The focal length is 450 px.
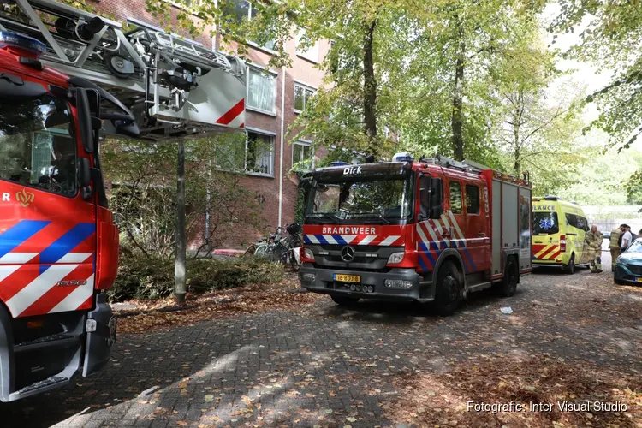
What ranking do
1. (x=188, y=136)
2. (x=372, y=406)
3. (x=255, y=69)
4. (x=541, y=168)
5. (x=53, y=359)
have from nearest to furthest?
(x=53, y=359) → (x=372, y=406) → (x=188, y=136) → (x=255, y=69) → (x=541, y=168)

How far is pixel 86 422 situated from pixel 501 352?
15.6 ft

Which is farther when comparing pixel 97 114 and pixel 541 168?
pixel 541 168

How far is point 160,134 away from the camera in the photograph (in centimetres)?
600

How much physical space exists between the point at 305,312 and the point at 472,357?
3.47 meters

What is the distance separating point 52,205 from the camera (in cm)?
336

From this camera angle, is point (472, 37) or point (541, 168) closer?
point (472, 37)

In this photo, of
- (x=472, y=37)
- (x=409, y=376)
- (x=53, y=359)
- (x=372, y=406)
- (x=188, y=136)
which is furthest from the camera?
(x=472, y=37)

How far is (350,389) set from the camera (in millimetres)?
4445

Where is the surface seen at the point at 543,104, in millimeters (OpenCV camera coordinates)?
(12022, -5953, 24562)

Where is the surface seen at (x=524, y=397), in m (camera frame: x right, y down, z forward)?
(1.89, 1.71, 4.21)

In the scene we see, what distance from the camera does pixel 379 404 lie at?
13.4 feet

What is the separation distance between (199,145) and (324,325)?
4904 millimetres

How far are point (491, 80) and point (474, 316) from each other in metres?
11.2

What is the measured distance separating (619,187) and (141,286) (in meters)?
15.2

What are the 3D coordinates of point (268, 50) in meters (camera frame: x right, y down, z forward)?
(-2.31, -7.18, 19.88)

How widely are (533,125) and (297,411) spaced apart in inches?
967

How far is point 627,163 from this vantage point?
53.0 metres

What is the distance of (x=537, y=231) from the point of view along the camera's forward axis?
52.5 ft

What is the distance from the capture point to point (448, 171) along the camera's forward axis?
8164 millimetres

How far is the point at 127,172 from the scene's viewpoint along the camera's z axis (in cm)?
908

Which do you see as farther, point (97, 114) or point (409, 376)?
point (409, 376)

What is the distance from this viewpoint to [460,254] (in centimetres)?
825
